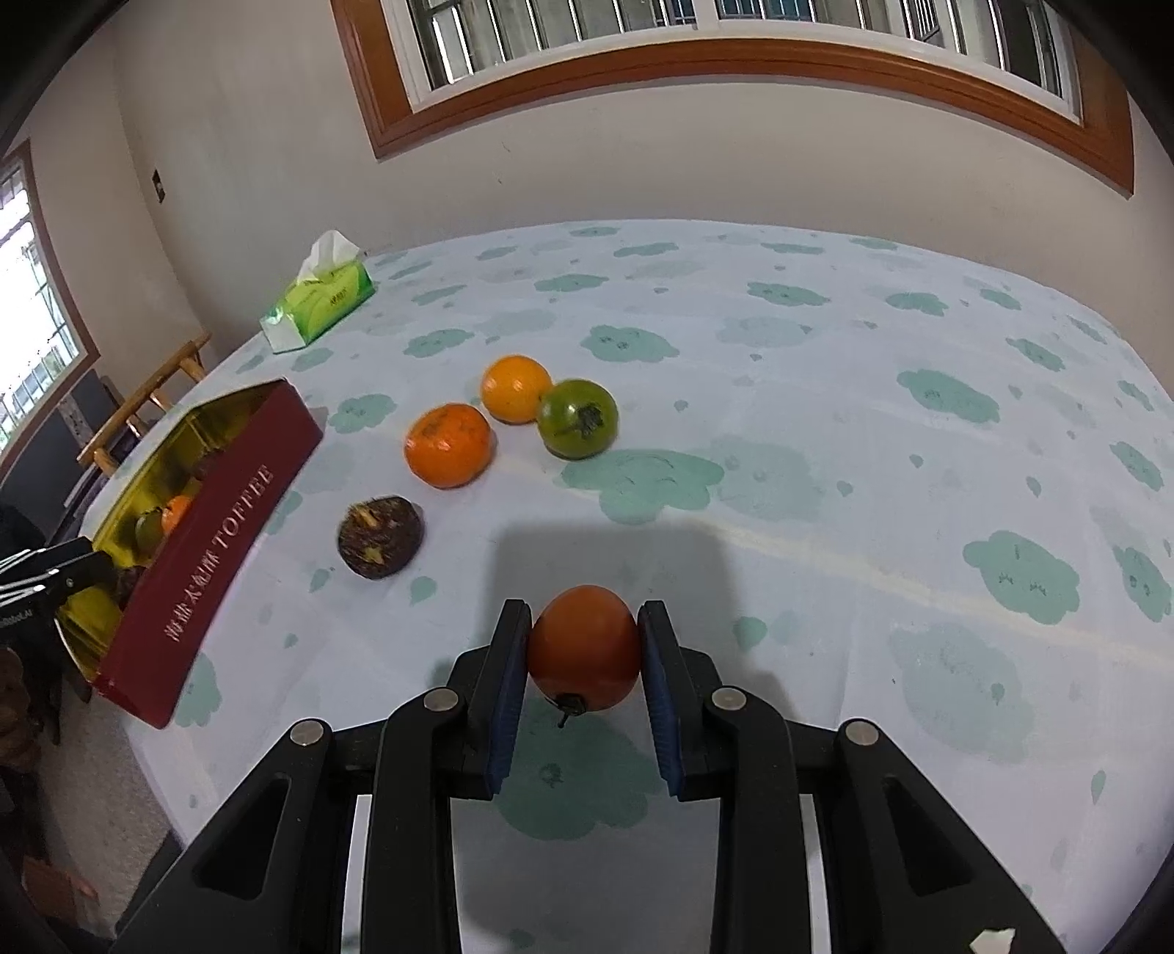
(1) Width across the green tomato at [577, 412], please. [mm]
Solution: 35 mm
(2) depth of the small brown fruit at [381, 534]
[mm]
Solution: 172 mm
(3) Which of the orange-red tomato at [585, 643] and the green tomato at [577, 412] is the camera farther from?
Solution: the green tomato
